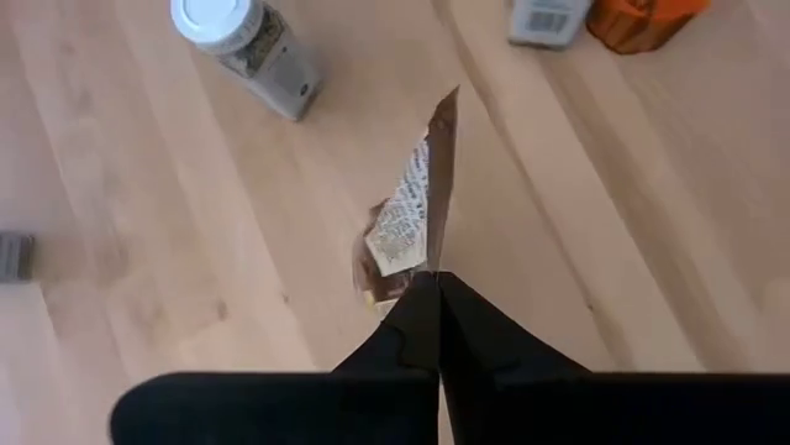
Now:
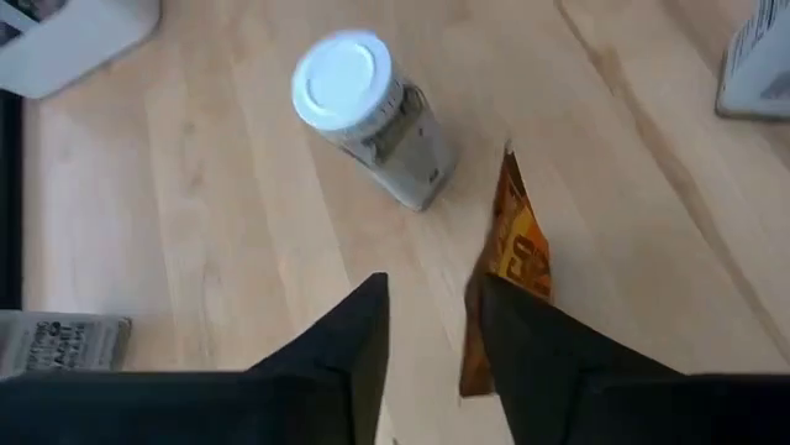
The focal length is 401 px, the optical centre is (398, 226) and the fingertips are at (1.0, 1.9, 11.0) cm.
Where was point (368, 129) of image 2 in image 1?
[237, 44]
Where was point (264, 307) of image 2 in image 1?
[169, 212]
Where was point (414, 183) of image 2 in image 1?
[286, 95]
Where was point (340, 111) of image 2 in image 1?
[212, 28]
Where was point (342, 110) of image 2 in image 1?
[214, 27]
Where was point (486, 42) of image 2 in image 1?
out of view
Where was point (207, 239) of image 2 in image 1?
[104, 154]
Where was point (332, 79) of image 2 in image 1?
[205, 2]
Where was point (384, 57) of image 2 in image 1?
out of view
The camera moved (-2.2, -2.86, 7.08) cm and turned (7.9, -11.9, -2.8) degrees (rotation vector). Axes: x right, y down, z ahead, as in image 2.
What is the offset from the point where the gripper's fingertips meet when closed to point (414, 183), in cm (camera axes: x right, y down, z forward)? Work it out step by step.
In image 1: (286, 95)
Lens distortion: small
With the camera's turn undone = (286, 95) rotated by (-7.9, 11.9, 2.8) degrees = (379, 154)
Parallax in x = 379 - 414 = -35 px
Pixels from centre = 379 - 398 = -19 px
Depth = (focal length * move right - pixels from centre * move ahead) / parallax = (401 * (-2.2) - (-19) * 7.08) / (-35) = (-882.2 - (-134.52)) / (-35) = -747.68 / (-35) = 21.4 cm
Right of the camera = (x - centre x) * depth / focal length = (414 - 398) * 21.4 / 401 = 0.9 cm
Down from the camera = (y - centre y) * depth / focal length = (183 - 226) * 21.4 / 401 = -2.3 cm
From the fingertips = (right, down, depth) - fingertips = (0.9, -2.3, 21.4) - (1.0, 1.9, 11.0) = (-0.1, -4.2, 10.4) cm
Between the fingers? no
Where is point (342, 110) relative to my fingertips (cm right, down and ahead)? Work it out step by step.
In image 1: (214, 27)
Lens distortion: small, but there's too little parallax to triangulate reliably
Estimated depth ~ 15.4 cm
Right of the camera = (x - centre x) * depth / focal length = (342 - 398) * 15.4 / 401 = -2.2 cm
Down from the camera = (y - centre y) * depth / focal length = (110 - 226) * 15.4 / 401 = -4.5 cm
From the fingertips = (right, down, depth) - fingertips = (-2.2, -4.5, 15.4) - (1.0, 1.9, 11.0) = (-3.2, -6.4, 4.4) cm
Between the fingers? no
